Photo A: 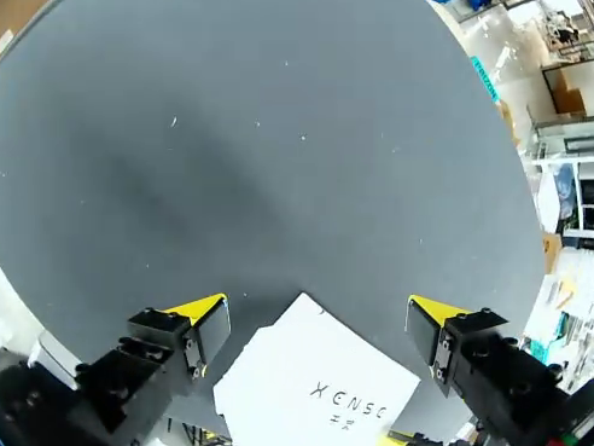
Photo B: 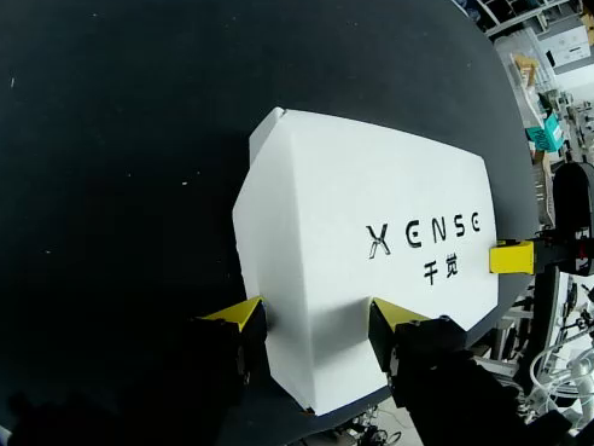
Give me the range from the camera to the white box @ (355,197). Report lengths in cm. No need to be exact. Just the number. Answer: 11
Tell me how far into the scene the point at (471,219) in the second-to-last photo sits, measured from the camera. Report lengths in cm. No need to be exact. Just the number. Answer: 31
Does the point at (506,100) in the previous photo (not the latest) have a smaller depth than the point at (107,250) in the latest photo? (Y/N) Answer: N.
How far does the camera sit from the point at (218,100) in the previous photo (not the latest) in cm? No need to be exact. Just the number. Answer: 20
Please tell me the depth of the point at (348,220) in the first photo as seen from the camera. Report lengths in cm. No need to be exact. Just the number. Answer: 24
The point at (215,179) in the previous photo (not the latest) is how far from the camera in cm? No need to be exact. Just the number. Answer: 20
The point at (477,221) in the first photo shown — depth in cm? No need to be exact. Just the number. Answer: 32
